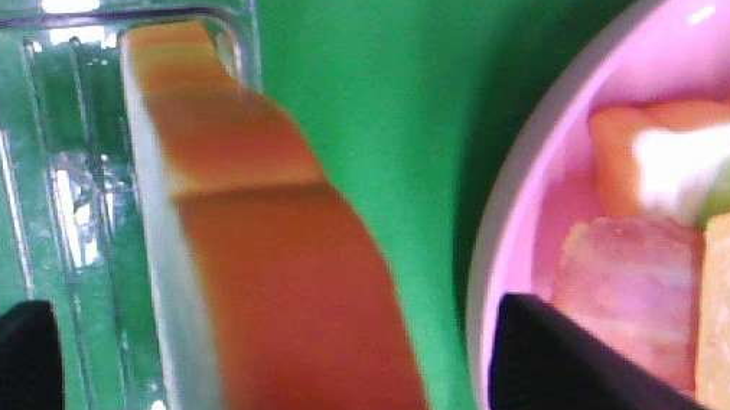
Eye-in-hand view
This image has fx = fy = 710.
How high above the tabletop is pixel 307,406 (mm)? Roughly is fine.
130
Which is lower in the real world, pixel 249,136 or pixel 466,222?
pixel 466,222
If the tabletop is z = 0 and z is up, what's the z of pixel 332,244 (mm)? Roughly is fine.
120
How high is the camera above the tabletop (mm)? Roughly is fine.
183
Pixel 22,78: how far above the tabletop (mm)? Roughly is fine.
0
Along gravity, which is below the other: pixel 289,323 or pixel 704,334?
pixel 704,334
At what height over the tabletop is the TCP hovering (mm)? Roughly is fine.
77
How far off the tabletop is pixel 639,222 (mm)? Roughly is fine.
29
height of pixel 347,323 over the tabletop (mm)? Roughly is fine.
126
